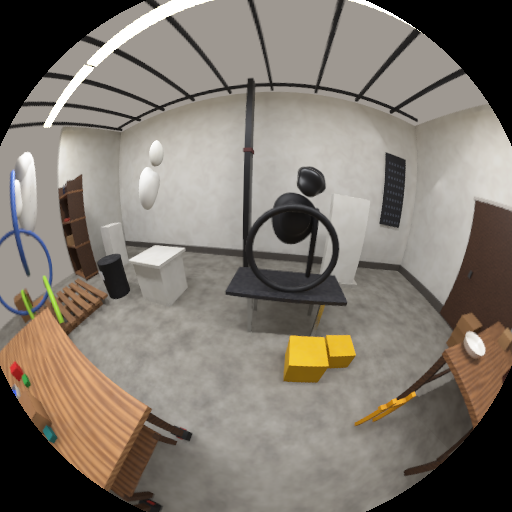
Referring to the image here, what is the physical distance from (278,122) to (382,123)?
103.74 inches

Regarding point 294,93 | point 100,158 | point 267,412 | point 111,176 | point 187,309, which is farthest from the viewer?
point 111,176

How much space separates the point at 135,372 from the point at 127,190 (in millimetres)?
5351

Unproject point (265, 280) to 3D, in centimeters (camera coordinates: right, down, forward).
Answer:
(9.6, 24.9, 168.9)

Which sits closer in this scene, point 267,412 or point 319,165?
point 267,412

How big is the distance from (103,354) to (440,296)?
5.780 m

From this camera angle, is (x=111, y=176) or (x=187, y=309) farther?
(x=111, y=176)

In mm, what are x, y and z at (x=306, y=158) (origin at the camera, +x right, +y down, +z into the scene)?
(1098, -2120, 3114)

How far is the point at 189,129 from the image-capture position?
3.179 metres

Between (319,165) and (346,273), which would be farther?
(319,165)

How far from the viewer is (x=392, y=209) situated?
3.031m

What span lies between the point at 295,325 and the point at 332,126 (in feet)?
13.276

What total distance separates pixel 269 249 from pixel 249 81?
12.893 ft

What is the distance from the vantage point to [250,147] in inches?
104.37

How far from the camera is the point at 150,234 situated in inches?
178.22

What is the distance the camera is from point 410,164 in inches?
98.54

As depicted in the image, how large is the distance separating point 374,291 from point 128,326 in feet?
14.247

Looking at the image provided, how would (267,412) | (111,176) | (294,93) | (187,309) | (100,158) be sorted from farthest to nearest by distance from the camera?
1. (111,176)
2. (100,158)
3. (294,93)
4. (187,309)
5. (267,412)

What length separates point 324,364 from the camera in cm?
116.9

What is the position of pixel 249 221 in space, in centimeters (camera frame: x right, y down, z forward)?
(-12.9, -68.5, 328.2)

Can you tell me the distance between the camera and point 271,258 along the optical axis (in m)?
4.092

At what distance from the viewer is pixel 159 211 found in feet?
13.707

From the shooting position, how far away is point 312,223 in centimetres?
154.7
